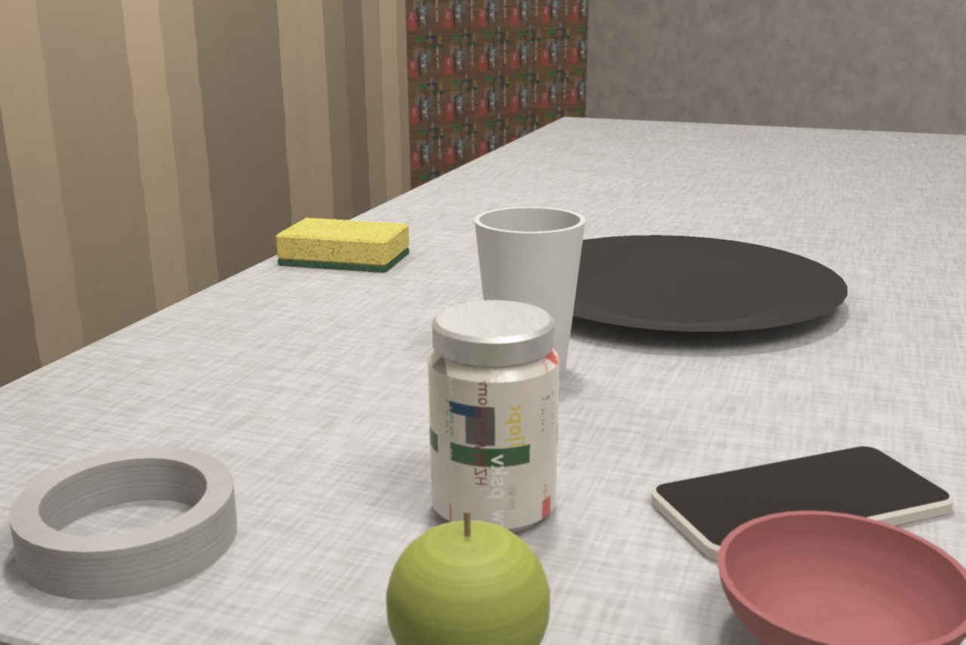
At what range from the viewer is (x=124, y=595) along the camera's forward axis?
44.9 centimetres

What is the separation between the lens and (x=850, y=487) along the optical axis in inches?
20.54

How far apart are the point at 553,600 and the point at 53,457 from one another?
1.004 feet

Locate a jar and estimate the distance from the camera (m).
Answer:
(493, 413), 0.469 m

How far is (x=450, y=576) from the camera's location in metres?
0.369

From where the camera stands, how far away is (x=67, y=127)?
1129 millimetres

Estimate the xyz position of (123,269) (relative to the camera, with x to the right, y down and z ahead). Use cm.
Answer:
(-43.4, -6.4, 124.1)

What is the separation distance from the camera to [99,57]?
3.818 ft

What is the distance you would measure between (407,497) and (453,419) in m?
0.076

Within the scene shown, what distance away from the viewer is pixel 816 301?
789mm

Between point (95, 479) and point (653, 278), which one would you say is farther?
point (653, 278)

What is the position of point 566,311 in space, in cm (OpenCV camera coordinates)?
(5.4, -0.7, 66.1)

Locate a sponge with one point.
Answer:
(343,245)

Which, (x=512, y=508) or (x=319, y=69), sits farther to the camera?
(x=319, y=69)

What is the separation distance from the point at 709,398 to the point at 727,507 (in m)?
0.154

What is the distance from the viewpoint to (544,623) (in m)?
0.383

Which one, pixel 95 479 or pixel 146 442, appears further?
pixel 146 442

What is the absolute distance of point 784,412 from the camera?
0.628 metres

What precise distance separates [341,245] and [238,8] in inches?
25.09
